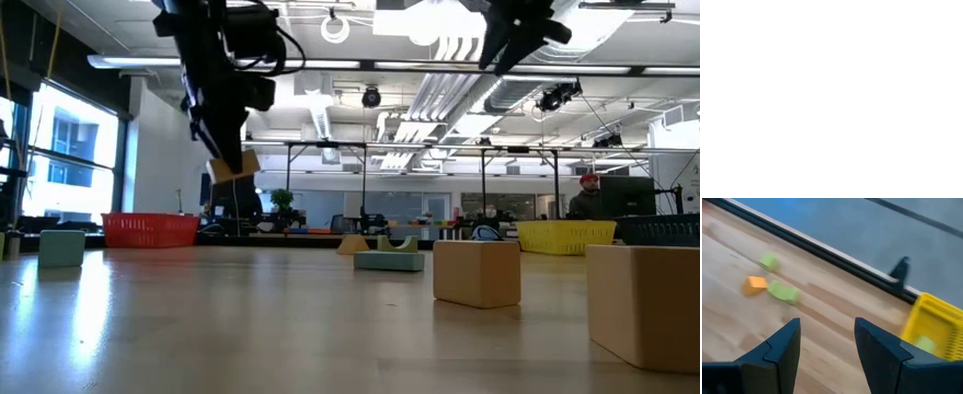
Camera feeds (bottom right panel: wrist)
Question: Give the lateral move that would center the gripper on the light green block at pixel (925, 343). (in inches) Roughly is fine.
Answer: 8 in to the right

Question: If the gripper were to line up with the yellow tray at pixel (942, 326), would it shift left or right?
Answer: right

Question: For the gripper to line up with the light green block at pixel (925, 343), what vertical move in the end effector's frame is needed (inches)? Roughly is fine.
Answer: 6 in down

